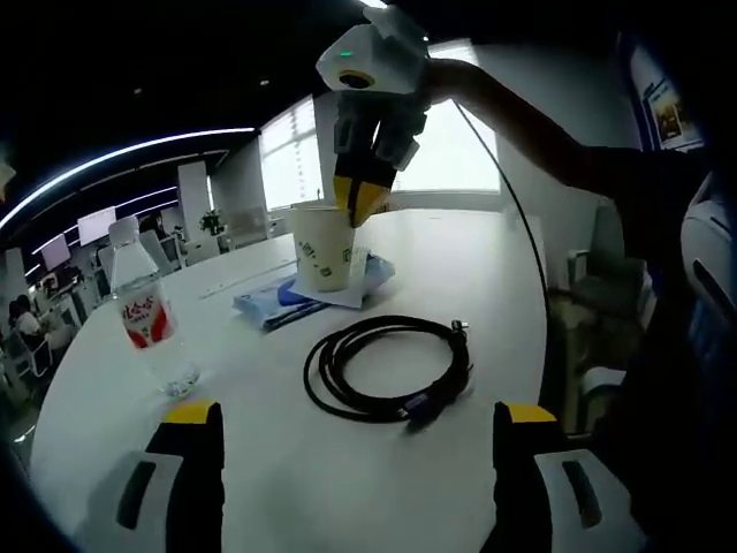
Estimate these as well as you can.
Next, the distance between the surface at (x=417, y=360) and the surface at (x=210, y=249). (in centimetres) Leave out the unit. 341
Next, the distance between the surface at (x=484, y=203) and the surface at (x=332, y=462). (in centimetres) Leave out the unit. 240
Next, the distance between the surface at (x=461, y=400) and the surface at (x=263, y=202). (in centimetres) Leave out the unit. 514
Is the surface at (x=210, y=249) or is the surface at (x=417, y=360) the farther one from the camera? surface at (x=210, y=249)
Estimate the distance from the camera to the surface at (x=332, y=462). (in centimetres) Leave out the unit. 12
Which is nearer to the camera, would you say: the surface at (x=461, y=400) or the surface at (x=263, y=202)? surface at (x=461, y=400)
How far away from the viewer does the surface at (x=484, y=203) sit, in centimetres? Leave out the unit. 201
